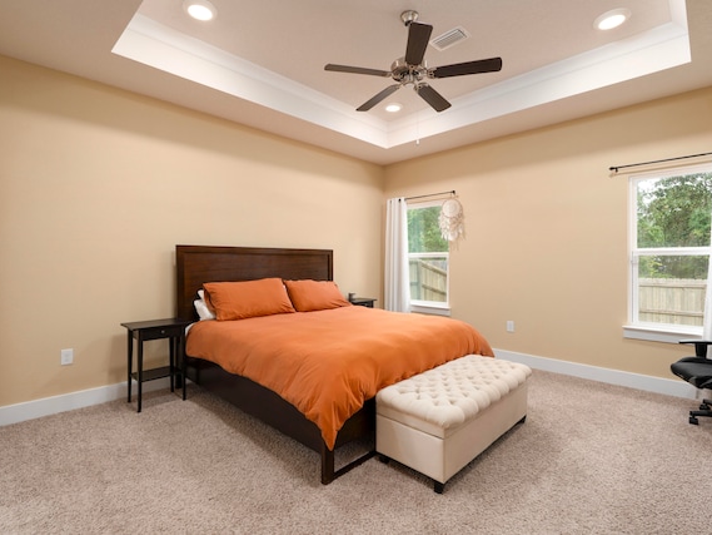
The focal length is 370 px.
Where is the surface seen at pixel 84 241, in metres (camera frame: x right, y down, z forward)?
(-2.22, -0.21, 3.03)

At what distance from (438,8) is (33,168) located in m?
3.21

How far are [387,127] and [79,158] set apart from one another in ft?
11.0

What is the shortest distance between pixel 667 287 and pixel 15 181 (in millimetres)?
5530

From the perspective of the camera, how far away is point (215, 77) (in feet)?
10.6

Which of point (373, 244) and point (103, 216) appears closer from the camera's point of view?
point (103, 216)

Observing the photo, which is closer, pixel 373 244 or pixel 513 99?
pixel 513 99

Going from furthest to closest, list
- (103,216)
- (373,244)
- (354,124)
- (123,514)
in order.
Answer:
1. (373,244)
2. (354,124)
3. (103,216)
4. (123,514)

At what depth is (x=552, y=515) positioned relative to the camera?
1783 millimetres

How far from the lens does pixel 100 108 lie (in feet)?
10.2

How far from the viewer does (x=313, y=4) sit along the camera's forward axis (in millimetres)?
2608

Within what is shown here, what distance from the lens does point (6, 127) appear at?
8.84 ft

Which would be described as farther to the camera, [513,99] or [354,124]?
[354,124]

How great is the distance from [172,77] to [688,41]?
390cm

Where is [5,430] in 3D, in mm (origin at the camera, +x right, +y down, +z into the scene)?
(-2445, 1135, 2578)

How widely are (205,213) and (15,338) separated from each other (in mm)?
1794

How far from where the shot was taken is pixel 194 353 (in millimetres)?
3175

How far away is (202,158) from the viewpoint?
3.74 meters

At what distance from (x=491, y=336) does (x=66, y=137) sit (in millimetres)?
4669

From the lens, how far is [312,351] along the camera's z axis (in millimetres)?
2237

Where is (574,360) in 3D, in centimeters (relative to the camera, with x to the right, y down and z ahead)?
(230, 97, 395)

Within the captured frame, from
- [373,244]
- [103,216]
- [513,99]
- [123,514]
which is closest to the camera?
[123,514]

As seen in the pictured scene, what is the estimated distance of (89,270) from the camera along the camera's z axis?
306cm
